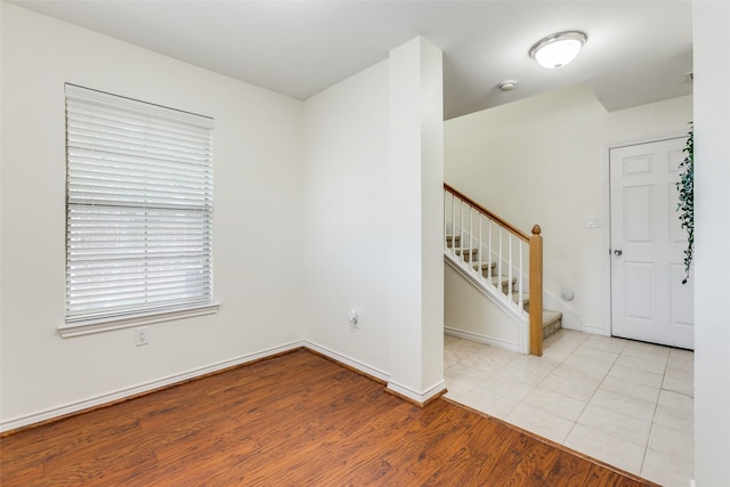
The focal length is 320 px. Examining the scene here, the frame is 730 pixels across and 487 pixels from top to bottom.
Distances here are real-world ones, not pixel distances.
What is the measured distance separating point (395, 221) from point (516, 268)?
2.46m

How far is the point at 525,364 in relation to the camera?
2.77 metres

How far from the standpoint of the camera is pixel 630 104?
10.6 ft

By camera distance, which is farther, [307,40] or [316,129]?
[316,129]

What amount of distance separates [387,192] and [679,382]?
8.51ft

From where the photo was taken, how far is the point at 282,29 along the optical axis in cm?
204

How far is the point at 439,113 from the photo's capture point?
225 cm

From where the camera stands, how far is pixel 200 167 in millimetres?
2543

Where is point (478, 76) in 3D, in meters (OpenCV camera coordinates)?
(0.92, -1.35, 2.61)

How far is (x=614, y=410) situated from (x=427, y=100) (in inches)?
91.2

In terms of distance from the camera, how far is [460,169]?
15.1 feet

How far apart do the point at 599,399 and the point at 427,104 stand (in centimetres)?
229

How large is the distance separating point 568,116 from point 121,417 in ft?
16.1

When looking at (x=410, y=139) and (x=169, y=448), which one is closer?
(x=169, y=448)

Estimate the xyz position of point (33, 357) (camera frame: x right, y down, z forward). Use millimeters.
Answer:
(-1940, 668, 1891)

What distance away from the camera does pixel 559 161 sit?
3789 millimetres

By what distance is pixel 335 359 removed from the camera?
9.44 ft

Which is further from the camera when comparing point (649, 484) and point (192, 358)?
point (192, 358)

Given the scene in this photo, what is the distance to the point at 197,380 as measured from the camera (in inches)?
98.4

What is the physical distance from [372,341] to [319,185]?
1.47 m

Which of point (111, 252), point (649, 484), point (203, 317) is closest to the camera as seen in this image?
point (649, 484)

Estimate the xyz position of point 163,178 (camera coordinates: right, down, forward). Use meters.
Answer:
(-1.47, -0.48, 2.37)

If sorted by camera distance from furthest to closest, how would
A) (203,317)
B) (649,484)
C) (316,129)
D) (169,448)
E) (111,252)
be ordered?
(316,129) > (203,317) > (111,252) > (169,448) > (649,484)
